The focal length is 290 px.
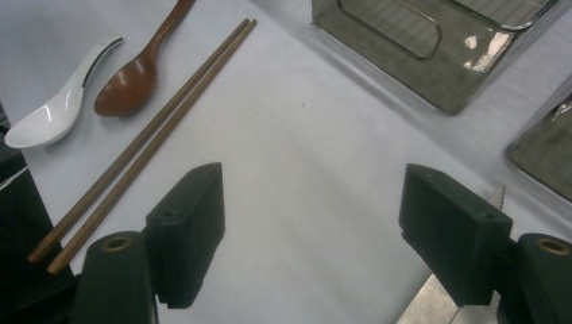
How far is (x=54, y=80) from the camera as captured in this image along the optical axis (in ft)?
0.87

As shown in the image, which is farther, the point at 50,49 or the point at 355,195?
the point at 50,49

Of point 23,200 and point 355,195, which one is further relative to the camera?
point 23,200

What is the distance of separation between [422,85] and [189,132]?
17.7 cm

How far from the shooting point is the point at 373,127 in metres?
0.21

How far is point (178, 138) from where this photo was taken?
8.90 inches

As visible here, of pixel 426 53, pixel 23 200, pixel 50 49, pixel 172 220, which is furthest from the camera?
pixel 50 49

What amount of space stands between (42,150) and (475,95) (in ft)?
1.08

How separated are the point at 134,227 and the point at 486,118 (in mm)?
259

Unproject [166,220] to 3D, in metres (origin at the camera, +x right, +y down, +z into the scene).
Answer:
(-0.027, 0.013, 0.066)

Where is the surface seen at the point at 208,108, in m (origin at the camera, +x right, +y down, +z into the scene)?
(-0.062, -0.043, 0.236)

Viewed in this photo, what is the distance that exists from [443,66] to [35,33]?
374 mm

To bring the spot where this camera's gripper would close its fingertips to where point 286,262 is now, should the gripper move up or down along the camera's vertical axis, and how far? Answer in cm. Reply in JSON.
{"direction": "down", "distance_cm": 5.5}

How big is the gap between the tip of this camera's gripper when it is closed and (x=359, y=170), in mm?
98

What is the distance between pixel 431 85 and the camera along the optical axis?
0.667ft

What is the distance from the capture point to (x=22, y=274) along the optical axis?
19.8 cm

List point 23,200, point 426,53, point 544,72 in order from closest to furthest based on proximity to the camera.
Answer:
point 426,53 → point 544,72 → point 23,200

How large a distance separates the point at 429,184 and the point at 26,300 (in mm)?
245

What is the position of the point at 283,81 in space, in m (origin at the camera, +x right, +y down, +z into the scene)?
(-0.001, -0.066, 0.240)

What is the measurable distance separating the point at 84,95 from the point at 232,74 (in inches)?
5.18

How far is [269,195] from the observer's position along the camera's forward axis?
200 mm

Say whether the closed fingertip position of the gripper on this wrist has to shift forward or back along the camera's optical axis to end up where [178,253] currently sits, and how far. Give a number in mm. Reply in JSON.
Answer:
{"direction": "back", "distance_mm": 45}

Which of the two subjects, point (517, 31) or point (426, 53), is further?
point (426, 53)

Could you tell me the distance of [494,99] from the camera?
0.22 metres

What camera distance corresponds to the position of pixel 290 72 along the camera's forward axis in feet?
0.80

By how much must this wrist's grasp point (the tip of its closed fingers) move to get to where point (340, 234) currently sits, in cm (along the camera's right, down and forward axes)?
(2.6, 3.9, 7.2)

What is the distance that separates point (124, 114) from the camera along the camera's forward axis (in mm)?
232
